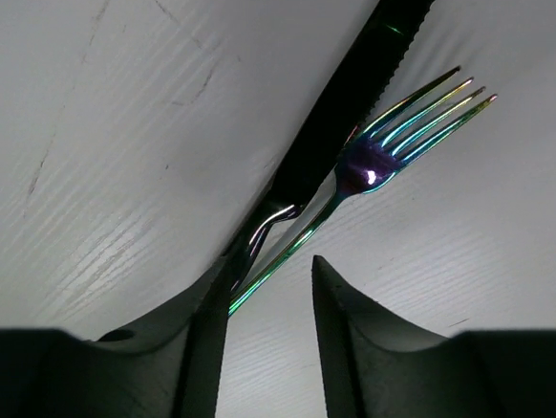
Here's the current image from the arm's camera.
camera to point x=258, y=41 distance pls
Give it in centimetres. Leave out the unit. 12.9
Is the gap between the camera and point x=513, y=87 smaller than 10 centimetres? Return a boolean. False
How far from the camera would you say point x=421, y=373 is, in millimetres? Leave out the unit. 45
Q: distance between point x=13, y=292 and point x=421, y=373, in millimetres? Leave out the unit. 243
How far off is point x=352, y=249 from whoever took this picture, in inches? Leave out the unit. 6.8
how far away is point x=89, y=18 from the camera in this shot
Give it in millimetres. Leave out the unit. 130
